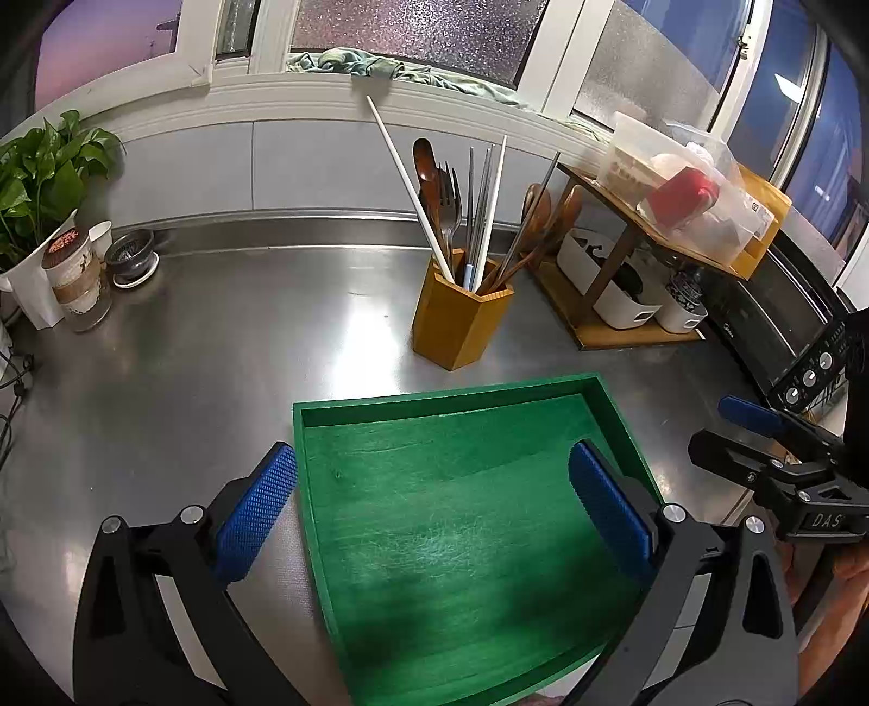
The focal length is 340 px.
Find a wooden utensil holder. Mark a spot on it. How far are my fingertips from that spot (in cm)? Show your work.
Where the fingertips would meet: pixel (434, 437), depth ≈ 13.1 cm
Wooden utensil holder: pixel (457, 322), depth ≈ 31.6 cm
Forward = object depth − fingertip depth = 31.6 − 13.1 = 18.5 cm
Right of the fingertips ≈ 2.1 cm
Down from the fingertips ≈ -6.2 cm
Distance = √(forward² + right² + down²) = √(18.5² + 2.1² + (-6.2)²) = 19.6 cm
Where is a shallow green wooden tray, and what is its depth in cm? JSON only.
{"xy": [466, 577], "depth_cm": 21.4}
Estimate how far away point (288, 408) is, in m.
0.282
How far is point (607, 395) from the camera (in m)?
0.338
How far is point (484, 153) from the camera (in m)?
0.430
